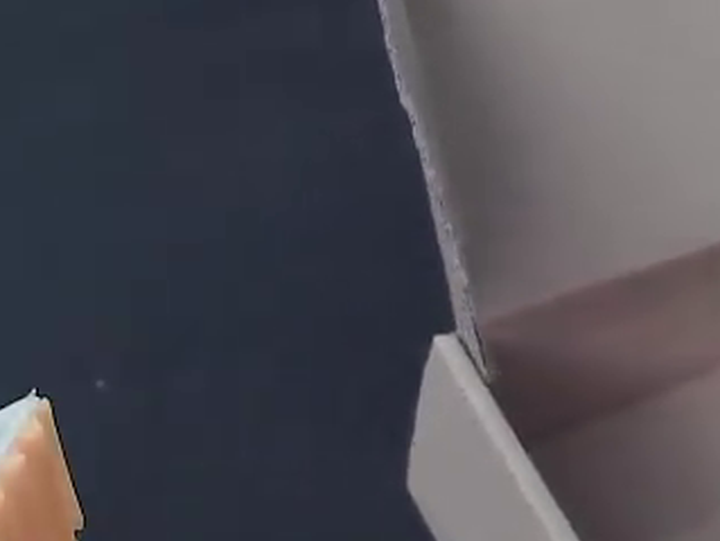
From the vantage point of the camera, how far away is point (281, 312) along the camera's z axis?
43.5cm

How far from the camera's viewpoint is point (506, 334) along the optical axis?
0.338 m

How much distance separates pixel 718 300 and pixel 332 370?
13.1 centimetres

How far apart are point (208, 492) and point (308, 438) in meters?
0.039

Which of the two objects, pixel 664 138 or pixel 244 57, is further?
pixel 244 57

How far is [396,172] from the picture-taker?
47.8 centimetres

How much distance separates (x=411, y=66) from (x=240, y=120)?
23.4 centimetres

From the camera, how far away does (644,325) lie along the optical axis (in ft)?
1.226

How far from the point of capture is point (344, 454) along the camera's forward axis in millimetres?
403

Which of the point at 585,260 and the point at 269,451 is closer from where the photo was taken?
the point at 585,260

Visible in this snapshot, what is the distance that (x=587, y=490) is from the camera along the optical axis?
0.400 meters

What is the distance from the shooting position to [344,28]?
0.526 m

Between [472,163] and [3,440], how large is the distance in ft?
0.693

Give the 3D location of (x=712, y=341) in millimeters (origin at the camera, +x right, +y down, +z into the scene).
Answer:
(118, 24, 408)

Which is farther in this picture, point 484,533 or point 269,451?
point 269,451

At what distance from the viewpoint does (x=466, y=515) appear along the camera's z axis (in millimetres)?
348

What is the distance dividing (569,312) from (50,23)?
282 millimetres

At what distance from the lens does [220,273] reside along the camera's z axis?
0.442 metres

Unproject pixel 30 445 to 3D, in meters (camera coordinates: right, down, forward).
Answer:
(-0.035, 0.018, 0.125)

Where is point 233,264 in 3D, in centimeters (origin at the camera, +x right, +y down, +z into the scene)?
(-4.6, -0.2, 44.5)

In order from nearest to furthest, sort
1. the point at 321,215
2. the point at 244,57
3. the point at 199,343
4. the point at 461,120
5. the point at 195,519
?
the point at 461,120 → the point at 195,519 → the point at 199,343 → the point at 321,215 → the point at 244,57

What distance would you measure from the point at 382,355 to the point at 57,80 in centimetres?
18.3

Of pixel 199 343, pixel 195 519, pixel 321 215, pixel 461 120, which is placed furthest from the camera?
pixel 321 215
